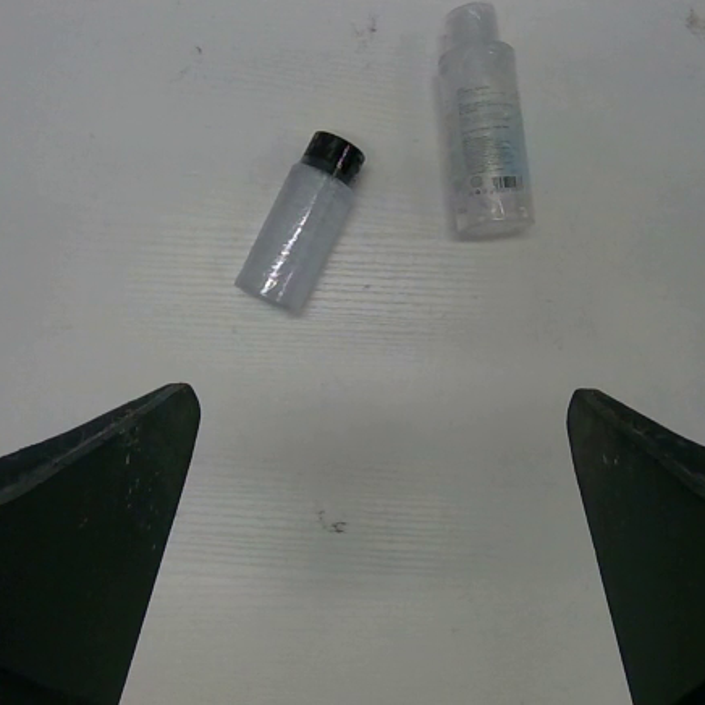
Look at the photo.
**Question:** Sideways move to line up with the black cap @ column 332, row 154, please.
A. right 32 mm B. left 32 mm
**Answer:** B.

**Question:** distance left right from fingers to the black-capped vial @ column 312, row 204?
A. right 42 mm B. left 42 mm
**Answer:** B.

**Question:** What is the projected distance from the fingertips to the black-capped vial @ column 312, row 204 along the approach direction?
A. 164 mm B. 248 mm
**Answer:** A.

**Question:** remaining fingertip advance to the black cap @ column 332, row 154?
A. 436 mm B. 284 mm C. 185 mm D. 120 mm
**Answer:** C.

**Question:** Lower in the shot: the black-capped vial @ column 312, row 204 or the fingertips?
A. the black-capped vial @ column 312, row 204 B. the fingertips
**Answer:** B.

